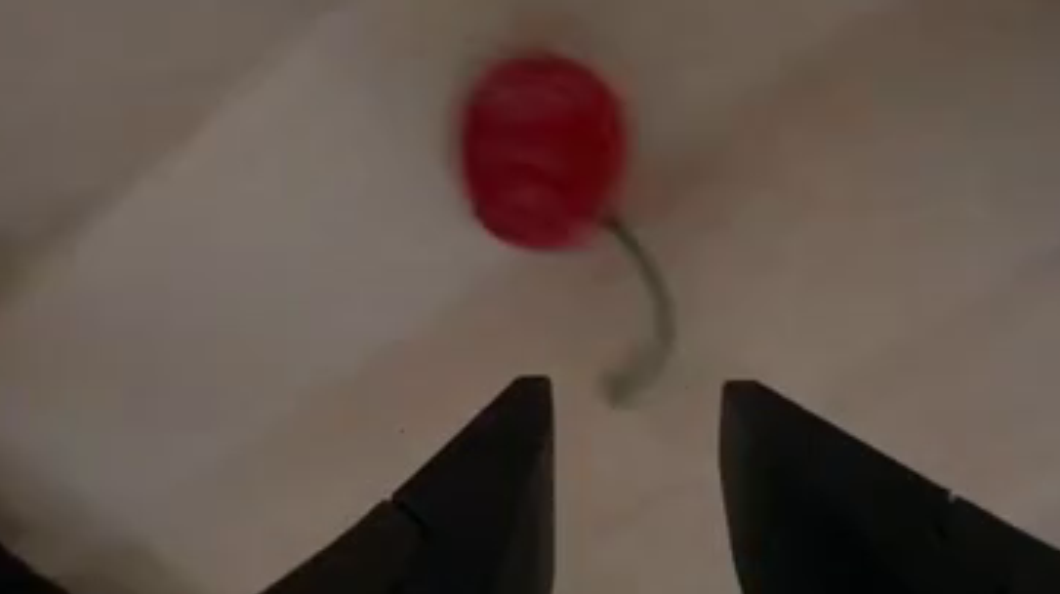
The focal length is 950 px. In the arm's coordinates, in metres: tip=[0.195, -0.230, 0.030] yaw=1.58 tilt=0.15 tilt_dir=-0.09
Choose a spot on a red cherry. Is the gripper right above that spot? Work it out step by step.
Red cherry: at (546, 147)
Spot straight below the gripper: (621, 258)
Error right in the image ≈ -0.011 m
Error up in the image ≈ 0.023 m
Image right, in the arm's axes = (cos(yaw), sin(yaw)) = (cos(1.58), sin(1.58)) = (-0.009, 1.000)
Image up, in the arm's axes = (-sin(yaw), cos(yaw)) = (-1.000, -0.009)
Move = error right × image right + error up × image up = -0.011 × (-0.009, 1.000) + 0.023 × (-1.000, -0.009) = (-0.023, -0.011) m
Goal = tip + move = (0.195, -0.230) + (-0.023, -0.011) = (0.172, -0.241) m
Length of the move = √((-0.023)² + (-0.011)²) = 0.025 m
Lined up (within 0.02 m)? 0.025 ≥ 0.02, so no
